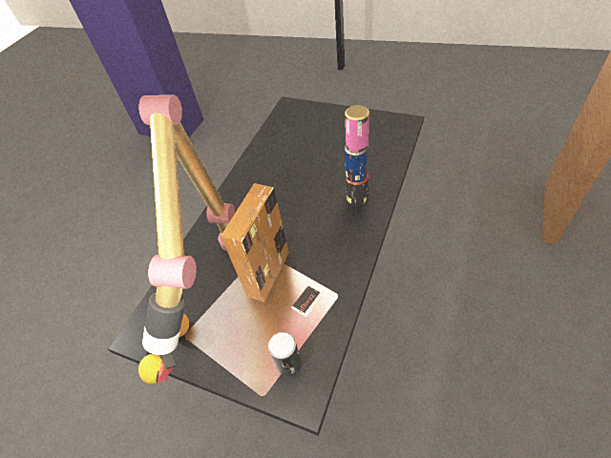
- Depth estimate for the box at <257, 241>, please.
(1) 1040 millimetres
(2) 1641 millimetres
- 1
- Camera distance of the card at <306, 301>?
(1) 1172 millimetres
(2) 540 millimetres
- 1
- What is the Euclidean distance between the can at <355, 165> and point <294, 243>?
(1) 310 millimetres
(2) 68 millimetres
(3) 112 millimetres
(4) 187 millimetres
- 1
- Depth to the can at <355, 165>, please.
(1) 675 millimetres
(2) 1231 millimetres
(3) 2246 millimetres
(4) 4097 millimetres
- 2
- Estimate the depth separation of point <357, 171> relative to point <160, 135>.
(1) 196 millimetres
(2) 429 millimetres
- 2
